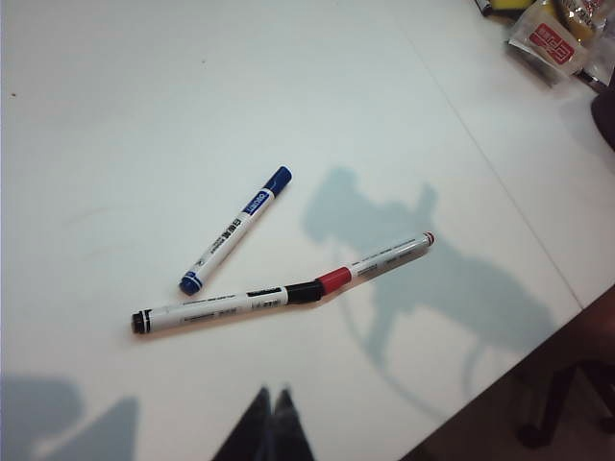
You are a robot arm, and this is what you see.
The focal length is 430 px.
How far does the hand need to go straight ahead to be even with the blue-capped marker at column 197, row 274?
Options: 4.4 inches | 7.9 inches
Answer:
7.9 inches
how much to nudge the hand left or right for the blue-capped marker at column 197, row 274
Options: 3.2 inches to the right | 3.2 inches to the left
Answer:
3.2 inches to the left
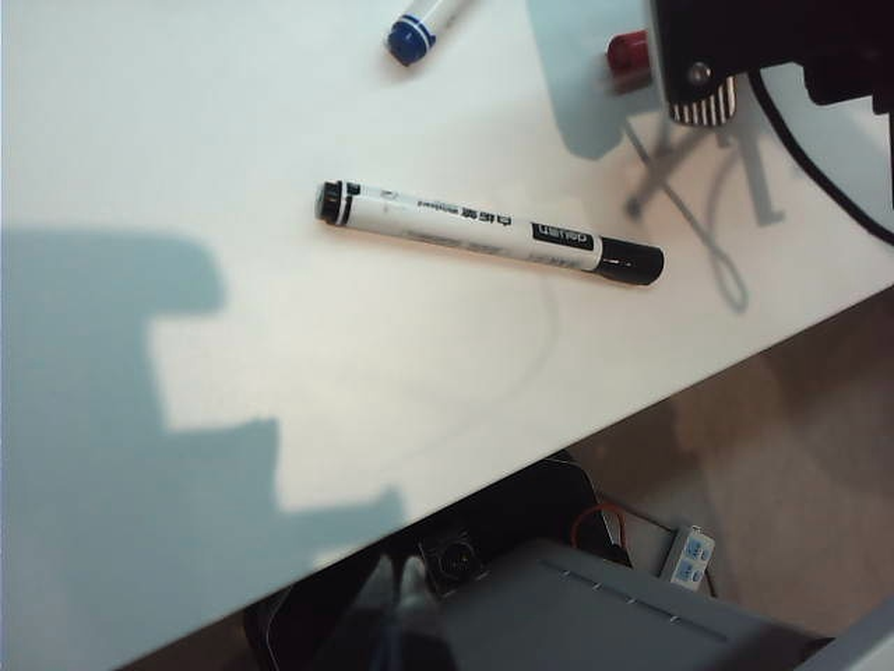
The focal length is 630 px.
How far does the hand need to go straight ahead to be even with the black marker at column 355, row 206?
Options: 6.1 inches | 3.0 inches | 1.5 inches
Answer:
6.1 inches
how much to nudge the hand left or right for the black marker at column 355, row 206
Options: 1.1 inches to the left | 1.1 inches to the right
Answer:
1.1 inches to the left
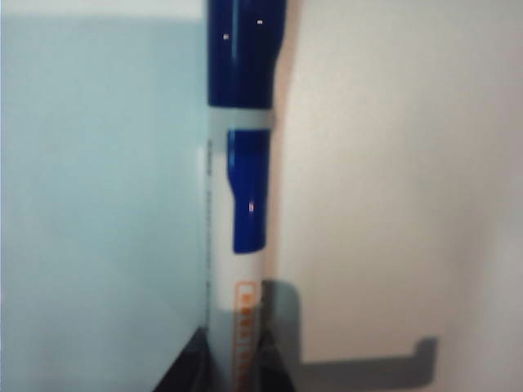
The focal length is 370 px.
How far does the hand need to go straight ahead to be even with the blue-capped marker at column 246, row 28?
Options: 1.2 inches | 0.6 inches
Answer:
0.6 inches
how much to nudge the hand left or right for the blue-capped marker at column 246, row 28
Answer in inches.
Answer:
0.2 inches to the right.
